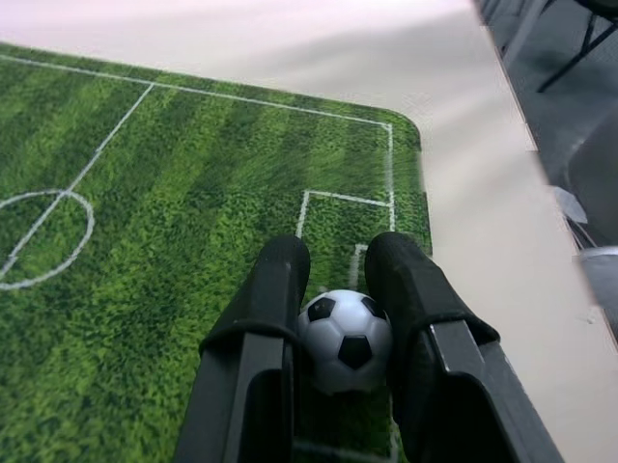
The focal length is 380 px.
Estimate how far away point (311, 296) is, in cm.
10.3
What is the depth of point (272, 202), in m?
0.123
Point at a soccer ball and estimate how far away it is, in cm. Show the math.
Pixel: (345, 340)
Endpoints: (332, 290), (362, 390)
Apparent span = √((362 - 332)² + (390 - 290)²) = 104 px
Actual span ≈ 2.2 cm
Distance = focal length × actual span / apparent span = 380 × 2.2 / 104 = 8.0 cm
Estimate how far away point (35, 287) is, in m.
0.098
